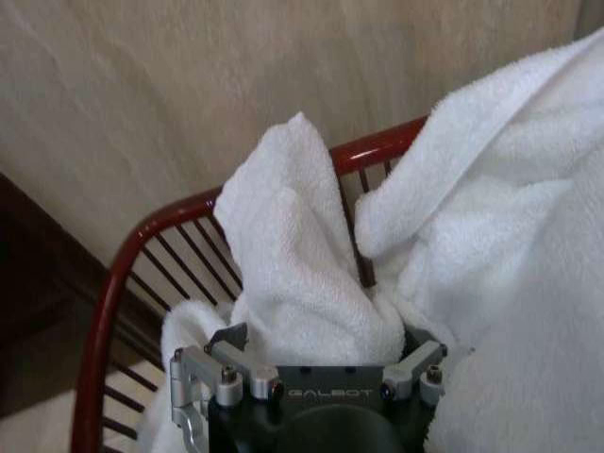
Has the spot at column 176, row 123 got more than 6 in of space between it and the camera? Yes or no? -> yes
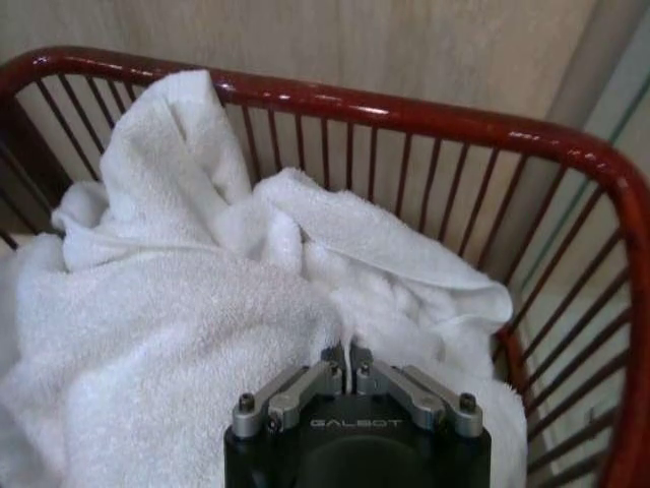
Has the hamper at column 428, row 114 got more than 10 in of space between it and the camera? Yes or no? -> no
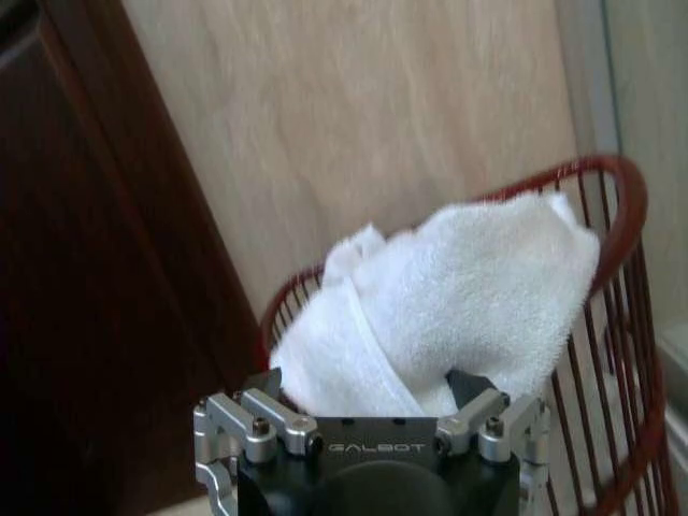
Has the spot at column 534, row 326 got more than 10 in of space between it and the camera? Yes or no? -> no
